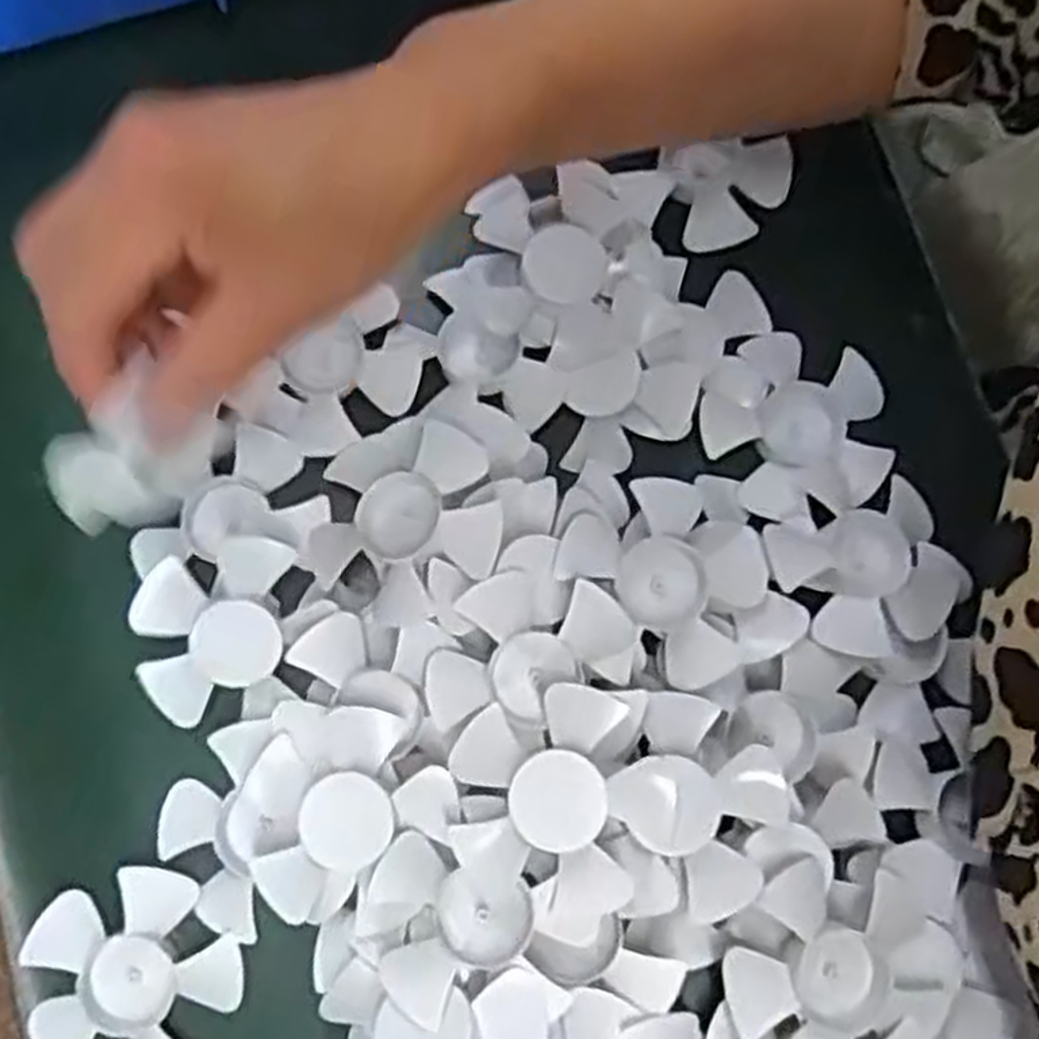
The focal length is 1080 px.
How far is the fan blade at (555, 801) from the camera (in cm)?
35.1
